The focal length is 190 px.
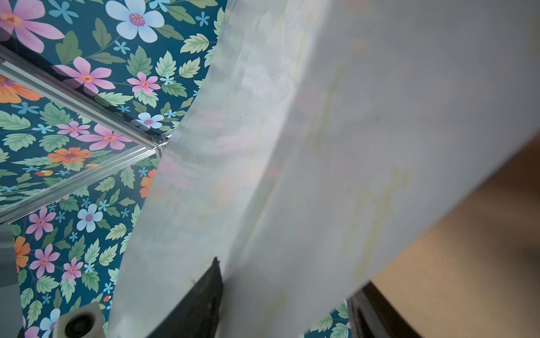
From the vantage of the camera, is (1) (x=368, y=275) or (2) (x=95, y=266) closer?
(1) (x=368, y=275)

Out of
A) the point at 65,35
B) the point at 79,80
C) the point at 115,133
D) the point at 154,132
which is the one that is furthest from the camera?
the point at 154,132

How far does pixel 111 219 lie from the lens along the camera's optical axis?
661 mm

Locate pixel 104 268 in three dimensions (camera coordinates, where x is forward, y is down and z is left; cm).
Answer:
(62.6, 32.4, 58.7)

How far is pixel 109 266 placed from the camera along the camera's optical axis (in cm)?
62.7

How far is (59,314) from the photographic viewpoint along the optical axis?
0.599 metres

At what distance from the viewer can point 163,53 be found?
44.5 centimetres

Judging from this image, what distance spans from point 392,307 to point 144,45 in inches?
22.28

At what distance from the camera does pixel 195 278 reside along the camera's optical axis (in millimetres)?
129

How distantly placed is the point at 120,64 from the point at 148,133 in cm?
26.6

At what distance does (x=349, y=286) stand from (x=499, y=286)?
0.195 ft

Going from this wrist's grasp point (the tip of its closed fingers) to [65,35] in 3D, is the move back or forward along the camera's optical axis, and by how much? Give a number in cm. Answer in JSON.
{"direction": "forward", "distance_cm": 25.1}

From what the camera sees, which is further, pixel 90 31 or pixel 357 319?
pixel 90 31

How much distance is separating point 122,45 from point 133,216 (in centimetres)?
52.0

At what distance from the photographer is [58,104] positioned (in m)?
0.434

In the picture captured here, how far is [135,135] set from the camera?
0.580m

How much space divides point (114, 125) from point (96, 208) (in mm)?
354

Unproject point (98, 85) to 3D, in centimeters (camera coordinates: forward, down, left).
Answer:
(43.9, -17.1, 42.8)

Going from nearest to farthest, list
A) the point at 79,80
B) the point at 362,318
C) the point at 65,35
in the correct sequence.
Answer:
1. the point at 362,318
2. the point at 65,35
3. the point at 79,80

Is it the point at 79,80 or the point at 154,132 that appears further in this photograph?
the point at 154,132

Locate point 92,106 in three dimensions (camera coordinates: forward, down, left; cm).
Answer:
(44.9, -12.6, 45.1)

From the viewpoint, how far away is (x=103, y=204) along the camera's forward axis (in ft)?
2.208

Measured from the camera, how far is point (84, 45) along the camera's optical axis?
367 mm

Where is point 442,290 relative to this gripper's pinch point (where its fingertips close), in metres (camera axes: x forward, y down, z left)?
(0.020, 0.022, -0.099)

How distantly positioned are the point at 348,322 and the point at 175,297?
0.618 m

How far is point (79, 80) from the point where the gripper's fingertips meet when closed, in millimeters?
588

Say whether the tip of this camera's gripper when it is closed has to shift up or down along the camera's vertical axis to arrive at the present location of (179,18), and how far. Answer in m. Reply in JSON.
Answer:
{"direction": "up", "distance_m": 0.337}
